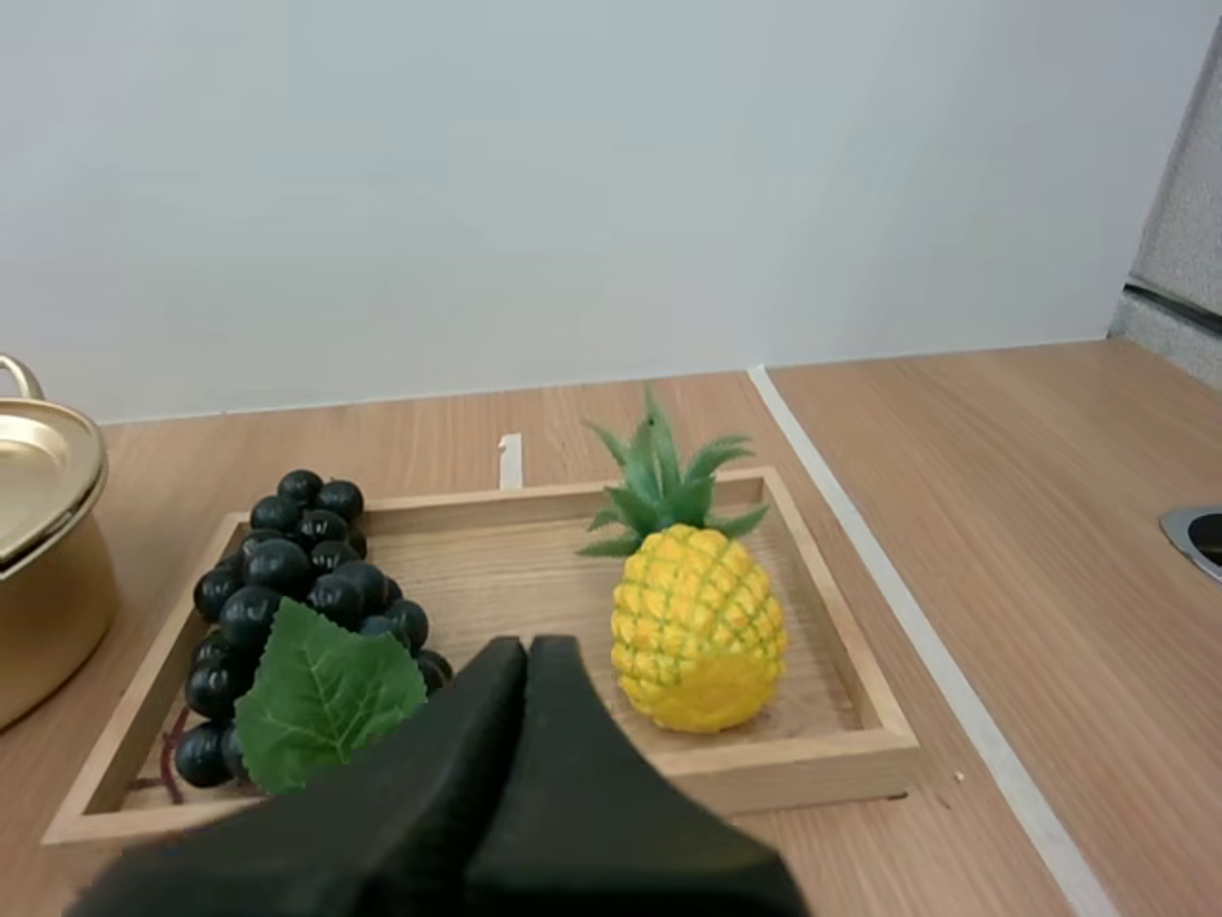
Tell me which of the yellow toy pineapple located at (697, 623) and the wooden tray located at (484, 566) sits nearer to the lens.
yellow toy pineapple

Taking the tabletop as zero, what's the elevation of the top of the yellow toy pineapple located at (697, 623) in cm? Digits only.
6.9

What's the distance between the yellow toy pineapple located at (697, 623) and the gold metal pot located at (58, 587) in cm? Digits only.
23.8

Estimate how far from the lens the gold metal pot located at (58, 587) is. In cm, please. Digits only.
27.3

